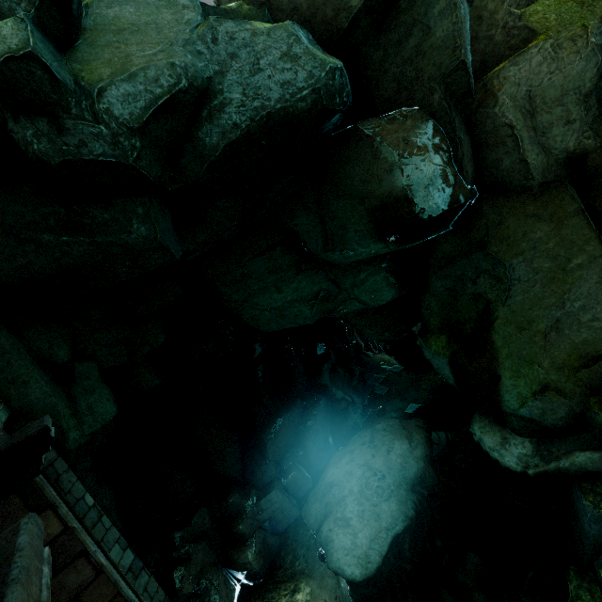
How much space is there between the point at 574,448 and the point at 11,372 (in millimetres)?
12562

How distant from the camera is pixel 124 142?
5.06 m

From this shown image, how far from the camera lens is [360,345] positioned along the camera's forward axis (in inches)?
1096

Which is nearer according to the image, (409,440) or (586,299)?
(586,299)

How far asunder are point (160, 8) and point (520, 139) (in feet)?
25.9

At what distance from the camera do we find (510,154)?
281 inches

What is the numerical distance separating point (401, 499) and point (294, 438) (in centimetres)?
1064

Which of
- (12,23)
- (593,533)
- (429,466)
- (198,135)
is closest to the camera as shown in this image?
(12,23)

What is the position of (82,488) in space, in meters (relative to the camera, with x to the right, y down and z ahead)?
(-4.82, 4.13, 6.63)

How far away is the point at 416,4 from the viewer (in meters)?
6.18

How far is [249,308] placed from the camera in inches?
440

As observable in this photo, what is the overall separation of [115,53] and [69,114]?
1.39 metres

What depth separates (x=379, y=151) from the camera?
6.82 meters

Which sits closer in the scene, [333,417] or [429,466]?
[429,466]

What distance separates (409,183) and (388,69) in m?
2.65

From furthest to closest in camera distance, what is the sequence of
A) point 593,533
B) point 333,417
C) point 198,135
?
point 333,417 > point 593,533 > point 198,135

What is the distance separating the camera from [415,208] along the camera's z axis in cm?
678

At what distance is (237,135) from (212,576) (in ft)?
62.2

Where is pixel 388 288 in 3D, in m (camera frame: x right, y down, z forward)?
(2.87, -0.42, 9.91)

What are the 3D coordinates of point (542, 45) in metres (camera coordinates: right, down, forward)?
(5.38, -5.70, 6.71)

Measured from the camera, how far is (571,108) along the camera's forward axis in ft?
22.8

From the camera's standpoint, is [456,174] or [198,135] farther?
[456,174]

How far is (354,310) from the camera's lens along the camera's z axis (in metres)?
11.7
